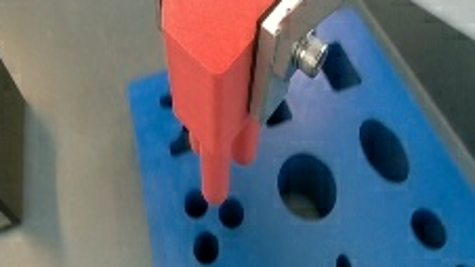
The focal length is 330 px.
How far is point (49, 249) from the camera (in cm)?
28.6
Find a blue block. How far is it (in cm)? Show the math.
Pixel: (385, 244)
Edge pixels: (152, 235), (467, 185)
Apparent size = √((467 − 152)² + (235 − 185)²) = 319 px
True size ≈ 22.9 cm
Distance from the camera = focal length × true size / apparent size = 330 × 22.9 / 319 = 23.7 cm
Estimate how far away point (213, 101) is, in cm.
11.4
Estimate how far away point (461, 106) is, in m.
0.298
